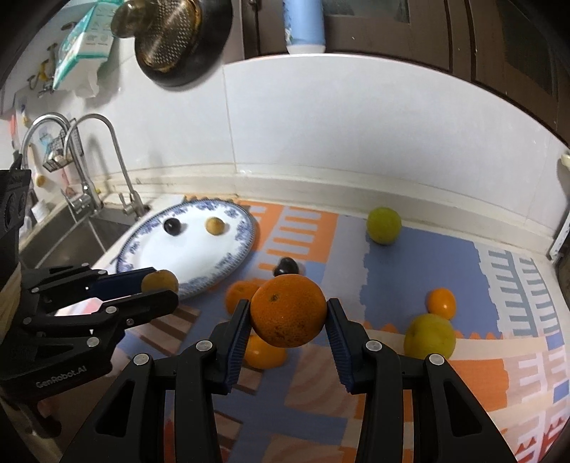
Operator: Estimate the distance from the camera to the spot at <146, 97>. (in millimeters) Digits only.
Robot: 310
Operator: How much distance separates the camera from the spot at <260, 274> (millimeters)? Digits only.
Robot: 252
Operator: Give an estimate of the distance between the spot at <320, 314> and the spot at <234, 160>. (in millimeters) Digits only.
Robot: 345
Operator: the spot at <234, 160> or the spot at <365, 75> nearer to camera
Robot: spot at <365, 75>
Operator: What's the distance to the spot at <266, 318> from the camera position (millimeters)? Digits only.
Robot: 101
